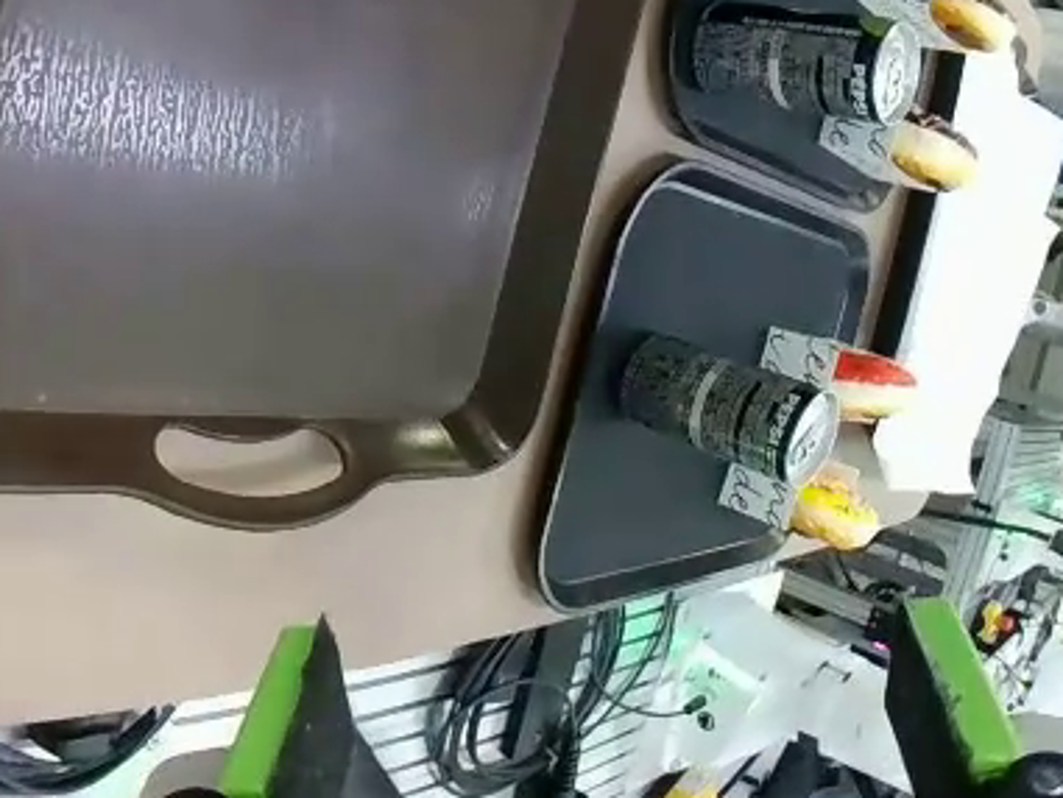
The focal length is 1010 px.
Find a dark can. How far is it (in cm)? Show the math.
Location: (807, 65)
Endpoints: (692, 42), (919, 77)
Apparent size = √((919 - 692)² + (77 - 42)²) = 230 px
Real size ≈ 11.8 cm
Distance from the camera = focal length × real size / apparent size = 1010 × 11.8 / 230 = 51.8 cm
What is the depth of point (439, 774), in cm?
76.6
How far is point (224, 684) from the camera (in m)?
0.395
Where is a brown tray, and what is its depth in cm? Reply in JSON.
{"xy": [305, 12], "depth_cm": 34.3}
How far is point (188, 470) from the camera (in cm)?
34.5
